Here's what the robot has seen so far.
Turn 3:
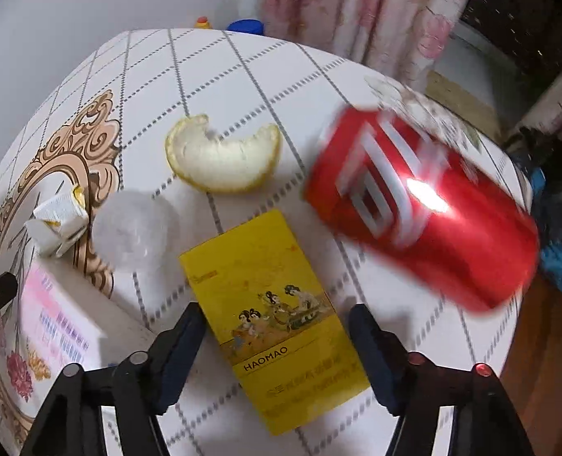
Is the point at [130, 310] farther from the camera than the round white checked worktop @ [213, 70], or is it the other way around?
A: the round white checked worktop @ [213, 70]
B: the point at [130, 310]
A: the round white checked worktop @ [213, 70]
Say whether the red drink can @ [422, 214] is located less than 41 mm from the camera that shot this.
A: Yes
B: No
B: No
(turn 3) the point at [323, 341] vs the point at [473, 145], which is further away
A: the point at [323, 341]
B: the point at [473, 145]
B: the point at [473, 145]
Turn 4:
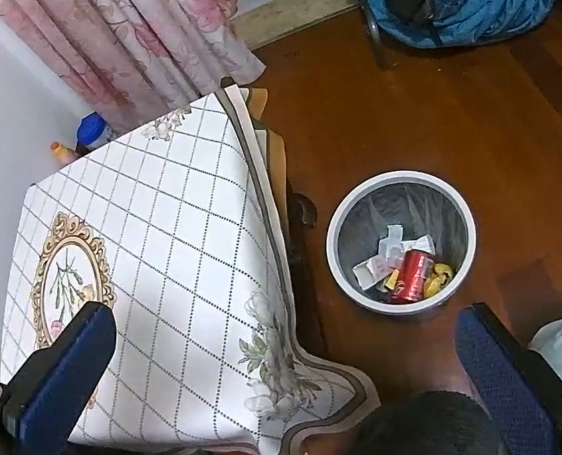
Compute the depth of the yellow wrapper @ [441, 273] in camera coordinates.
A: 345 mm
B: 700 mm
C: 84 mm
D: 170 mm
B: 700 mm
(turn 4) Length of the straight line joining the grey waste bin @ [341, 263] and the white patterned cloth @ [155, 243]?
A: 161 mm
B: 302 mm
B: 302 mm
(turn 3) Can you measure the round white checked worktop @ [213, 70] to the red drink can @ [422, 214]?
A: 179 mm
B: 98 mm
A: 179 mm
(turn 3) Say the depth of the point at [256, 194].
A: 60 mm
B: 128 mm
B: 128 mm
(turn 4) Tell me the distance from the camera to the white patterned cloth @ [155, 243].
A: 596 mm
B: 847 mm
A: 596 mm
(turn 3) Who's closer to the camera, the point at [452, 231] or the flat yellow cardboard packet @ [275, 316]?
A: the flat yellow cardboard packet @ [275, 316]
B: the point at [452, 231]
B: the point at [452, 231]
